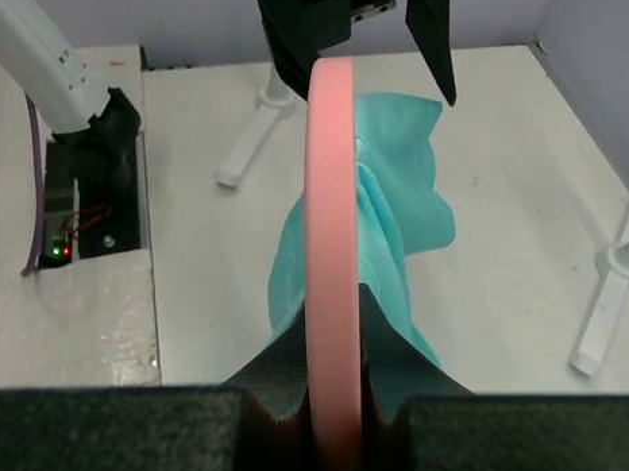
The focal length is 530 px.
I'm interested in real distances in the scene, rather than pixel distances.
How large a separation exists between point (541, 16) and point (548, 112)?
0.241 m

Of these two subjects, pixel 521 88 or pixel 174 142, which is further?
pixel 521 88

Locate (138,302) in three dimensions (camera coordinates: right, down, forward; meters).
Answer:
(-0.199, 0.076, 0.620)

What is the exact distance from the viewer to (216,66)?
2.849 feet

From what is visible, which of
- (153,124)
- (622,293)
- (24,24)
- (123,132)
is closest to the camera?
(24,24)

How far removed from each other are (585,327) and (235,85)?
0.615 m

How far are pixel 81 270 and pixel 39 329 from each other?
79mm

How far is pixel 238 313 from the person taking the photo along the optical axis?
62.6 centimetres

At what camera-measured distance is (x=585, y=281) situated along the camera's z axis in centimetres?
68.7

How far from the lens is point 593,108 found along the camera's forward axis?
0.873m

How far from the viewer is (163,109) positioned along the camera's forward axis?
0.803 metres

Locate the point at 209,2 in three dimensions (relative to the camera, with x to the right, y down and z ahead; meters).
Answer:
(-0.164, -0.366, 0.829)

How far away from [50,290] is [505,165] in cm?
64.0

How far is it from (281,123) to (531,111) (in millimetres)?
424

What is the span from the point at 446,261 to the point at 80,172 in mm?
461

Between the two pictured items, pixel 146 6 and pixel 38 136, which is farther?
pixel 146 6

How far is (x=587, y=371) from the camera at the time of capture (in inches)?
23.40

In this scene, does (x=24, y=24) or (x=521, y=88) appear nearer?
(x=24, y=24)

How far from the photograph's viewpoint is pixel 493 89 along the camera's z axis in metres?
0.896

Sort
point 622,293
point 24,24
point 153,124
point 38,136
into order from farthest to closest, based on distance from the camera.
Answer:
point 153,124
point 38,136
point 622,293
point 24,24

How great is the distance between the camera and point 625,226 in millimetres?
727

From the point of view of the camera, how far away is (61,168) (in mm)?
717

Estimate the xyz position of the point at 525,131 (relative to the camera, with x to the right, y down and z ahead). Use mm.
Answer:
(346, -170, 841)
